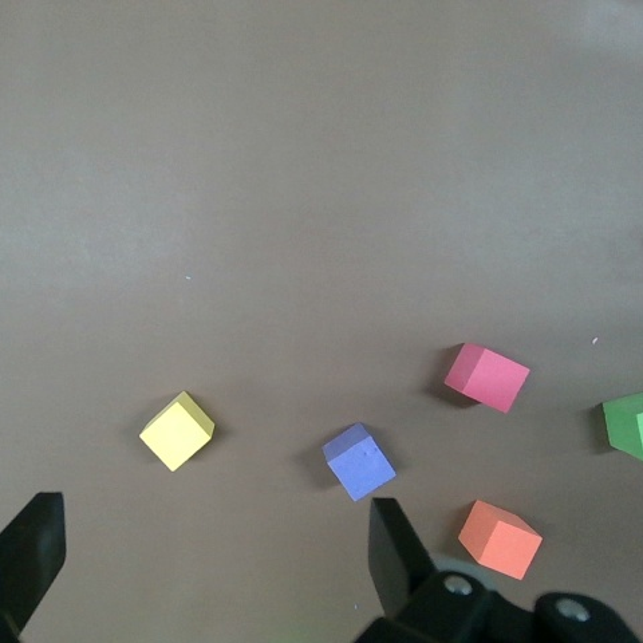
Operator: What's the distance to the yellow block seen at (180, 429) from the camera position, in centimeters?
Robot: 61.7 cm.
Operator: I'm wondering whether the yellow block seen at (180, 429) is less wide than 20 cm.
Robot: Yes.
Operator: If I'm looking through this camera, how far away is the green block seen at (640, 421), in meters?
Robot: 0.608 m.
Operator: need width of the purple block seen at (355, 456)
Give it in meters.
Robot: 0.060 m.
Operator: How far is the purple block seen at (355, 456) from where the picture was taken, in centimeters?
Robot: 61.5 cm.
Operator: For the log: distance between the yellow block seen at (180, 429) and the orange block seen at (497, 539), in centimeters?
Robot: 40.6 cm.
